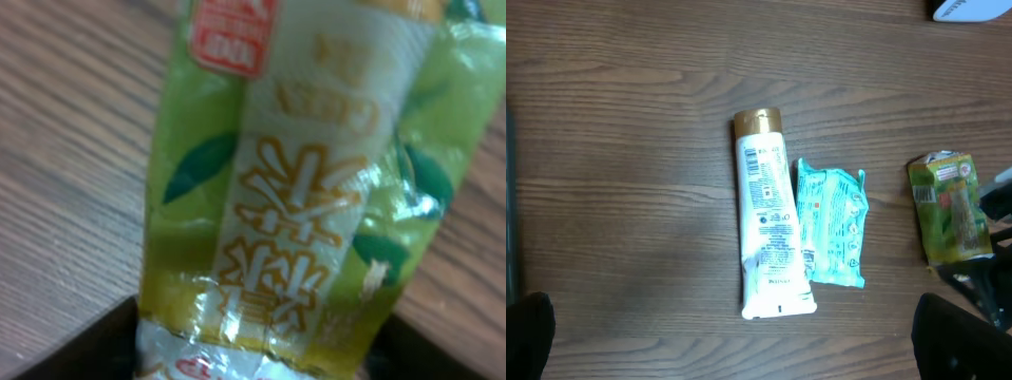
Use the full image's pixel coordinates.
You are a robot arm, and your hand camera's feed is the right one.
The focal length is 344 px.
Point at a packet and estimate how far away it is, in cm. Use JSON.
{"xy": [950, 206], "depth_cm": 35.5}
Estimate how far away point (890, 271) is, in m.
0.39
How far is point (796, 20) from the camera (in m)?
0.39
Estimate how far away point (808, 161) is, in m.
0.38
